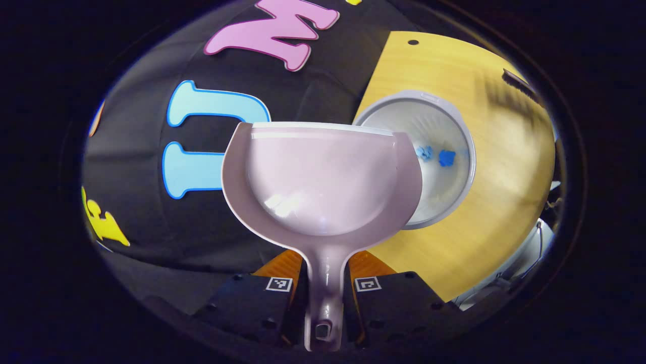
> Which is closer: the surface at x=385, y=277, the pale lilac dustpan near x=323, y=177?
surface at x=385, y=277
> Estimate depth: the surface at x=251, y=223. I need it in cm. Digits only.
12.2
> Which lies at the greater depth: the surface at x=279, y=137 or the surface at x=287, y=243?
surface at x=279, y=137
> Depth estimate for the surface at x=358, y=271, please. I need it in cm. Digits only.
8.9
> Looking at this photo, is the surface at x=325, y=240 farther from the camera than the surface at x=401, y=253? Return a boolean.
False
> How distant is the pale lilac dustpan near x=323, y=177 from the surface at x=325, y=240? I need it in cm. Digits only.
6.9
